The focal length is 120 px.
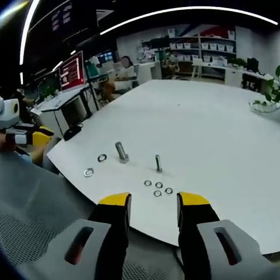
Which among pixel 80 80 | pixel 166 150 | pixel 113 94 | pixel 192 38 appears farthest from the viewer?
pixel 192 38

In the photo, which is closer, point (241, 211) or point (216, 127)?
point (241, 211)

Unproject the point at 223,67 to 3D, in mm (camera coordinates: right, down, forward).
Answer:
(2078, -1872, 2175)

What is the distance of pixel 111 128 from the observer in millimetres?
556

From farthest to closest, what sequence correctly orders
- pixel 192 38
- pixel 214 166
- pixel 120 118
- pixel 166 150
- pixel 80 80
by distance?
pixel 192 38 > pixel 80 80 > pixel 120 118 > pixel 166 150 > pixel 214 166

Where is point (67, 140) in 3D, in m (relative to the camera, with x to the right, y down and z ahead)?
(-0.386, 0.002, 0.567)

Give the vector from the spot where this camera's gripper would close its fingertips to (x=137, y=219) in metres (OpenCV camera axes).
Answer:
(-0.028, 0.122, 0.104)

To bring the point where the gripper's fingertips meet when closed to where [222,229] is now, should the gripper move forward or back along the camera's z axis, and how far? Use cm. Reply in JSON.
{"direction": "back", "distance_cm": 8.2}

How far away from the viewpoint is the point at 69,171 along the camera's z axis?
39.1 cm

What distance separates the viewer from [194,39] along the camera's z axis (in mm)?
3602

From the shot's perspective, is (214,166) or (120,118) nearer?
(214,166)

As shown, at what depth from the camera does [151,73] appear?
3586mm

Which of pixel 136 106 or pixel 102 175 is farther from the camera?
pixel 136 106

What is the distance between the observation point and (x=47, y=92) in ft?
8.273

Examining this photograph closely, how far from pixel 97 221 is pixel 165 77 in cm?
474.3

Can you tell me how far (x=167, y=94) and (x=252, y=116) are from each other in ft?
1.829

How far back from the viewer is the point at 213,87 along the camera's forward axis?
81.4 cm

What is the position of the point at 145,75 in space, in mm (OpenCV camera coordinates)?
(144, -1970, 3411)

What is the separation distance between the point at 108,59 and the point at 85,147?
18.217 ft

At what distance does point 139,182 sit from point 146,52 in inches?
212.77

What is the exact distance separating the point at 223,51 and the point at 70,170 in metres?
5.920

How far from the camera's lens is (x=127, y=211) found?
0.277 ft

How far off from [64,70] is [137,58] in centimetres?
507.5

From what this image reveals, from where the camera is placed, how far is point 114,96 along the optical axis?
8.726 ft

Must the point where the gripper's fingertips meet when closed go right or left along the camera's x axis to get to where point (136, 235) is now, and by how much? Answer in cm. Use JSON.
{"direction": "left", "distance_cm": 3.3}

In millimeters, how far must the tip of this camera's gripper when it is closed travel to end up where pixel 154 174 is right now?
199

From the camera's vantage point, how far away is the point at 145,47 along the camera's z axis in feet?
13.850
